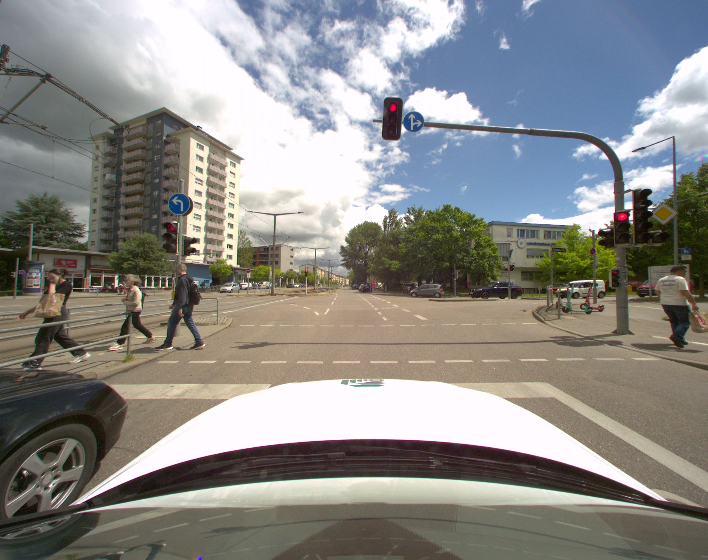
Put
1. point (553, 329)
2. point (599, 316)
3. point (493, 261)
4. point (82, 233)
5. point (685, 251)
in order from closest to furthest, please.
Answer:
point (553, 329)
point (599, 316)
point (685, 251)
point (493, 261)
point (82, 233)

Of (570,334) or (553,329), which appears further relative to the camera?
(553,329)

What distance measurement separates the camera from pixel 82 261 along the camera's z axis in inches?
1640

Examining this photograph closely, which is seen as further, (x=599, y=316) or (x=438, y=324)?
(x=599, y=316)

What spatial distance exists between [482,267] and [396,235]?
1848cm

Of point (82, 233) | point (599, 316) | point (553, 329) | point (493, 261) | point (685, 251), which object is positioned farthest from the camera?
point (82, 233)

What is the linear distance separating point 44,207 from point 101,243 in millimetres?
18272

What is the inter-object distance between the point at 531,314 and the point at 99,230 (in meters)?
93.7

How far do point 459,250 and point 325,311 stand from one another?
22.5 m

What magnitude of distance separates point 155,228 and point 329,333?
7116 cm

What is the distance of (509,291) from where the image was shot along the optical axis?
22.3 meters

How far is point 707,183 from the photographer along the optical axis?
16.6 m

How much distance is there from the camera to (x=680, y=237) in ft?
55.6

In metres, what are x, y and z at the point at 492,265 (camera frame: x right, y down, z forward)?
(16.80, -1.63, 33.37)

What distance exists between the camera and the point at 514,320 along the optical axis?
9775 millimetres

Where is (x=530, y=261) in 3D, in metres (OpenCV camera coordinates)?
(25.95, -2.56, 40.15)

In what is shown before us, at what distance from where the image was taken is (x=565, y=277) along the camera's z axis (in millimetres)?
40115

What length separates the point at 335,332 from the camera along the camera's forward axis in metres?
7.99

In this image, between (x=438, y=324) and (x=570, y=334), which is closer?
(x=570, y=334)

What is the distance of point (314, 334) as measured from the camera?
773 cm

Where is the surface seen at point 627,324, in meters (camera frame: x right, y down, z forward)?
(8.28, 1.40, 8.16)

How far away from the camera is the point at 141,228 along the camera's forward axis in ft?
206

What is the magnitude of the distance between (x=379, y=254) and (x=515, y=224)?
23.0 metres
